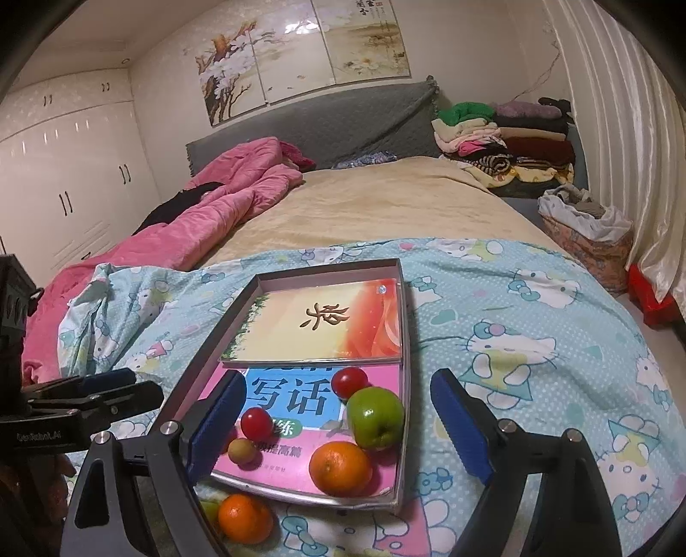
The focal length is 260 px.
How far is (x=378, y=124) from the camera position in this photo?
157.8 centimetres

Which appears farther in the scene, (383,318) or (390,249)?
(390,249)

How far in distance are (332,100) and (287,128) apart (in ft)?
1.349

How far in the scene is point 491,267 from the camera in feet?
1.058

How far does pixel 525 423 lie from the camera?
0.154 m

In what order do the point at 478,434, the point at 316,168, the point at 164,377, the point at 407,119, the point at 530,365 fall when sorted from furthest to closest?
the point at 316,168, the point at 407,119, the point at 164,377, the point at 530,365, the point at 478,434

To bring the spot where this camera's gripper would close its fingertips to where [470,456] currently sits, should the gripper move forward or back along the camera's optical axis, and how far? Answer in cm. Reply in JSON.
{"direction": "back", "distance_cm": 6.1}

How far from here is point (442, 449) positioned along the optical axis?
0.158 metres

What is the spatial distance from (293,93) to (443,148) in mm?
1285

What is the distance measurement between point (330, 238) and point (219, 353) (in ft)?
1.114

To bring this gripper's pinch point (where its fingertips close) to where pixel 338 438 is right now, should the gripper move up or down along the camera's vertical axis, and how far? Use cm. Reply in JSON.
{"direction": "down", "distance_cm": 7.2}

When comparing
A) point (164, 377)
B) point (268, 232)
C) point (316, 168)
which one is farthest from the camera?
point (316, 168)

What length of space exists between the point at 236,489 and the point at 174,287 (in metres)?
0.453

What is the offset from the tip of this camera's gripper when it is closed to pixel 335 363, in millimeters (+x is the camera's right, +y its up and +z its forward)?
(-6, -24, 120)

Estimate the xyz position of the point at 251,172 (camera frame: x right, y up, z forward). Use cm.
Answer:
(-53.3, 76.3, 136.9)

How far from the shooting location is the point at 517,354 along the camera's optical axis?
191mm

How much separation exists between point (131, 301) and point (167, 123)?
2616 mm

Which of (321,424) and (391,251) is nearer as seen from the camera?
(321,424)

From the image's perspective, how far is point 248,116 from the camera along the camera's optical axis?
1777mm

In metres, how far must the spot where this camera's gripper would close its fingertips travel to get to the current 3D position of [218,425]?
0.067

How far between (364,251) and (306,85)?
6.754 ft

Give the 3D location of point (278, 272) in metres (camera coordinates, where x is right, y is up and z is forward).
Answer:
(-0.097, 0.043, 0.398)

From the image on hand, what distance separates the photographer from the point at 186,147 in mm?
1874

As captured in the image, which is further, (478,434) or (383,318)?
(383,318)

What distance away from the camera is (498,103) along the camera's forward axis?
1.074 meters

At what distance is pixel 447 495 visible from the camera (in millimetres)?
128

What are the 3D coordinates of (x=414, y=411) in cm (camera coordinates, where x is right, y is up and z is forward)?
(6.0, -9.0, 19.3)
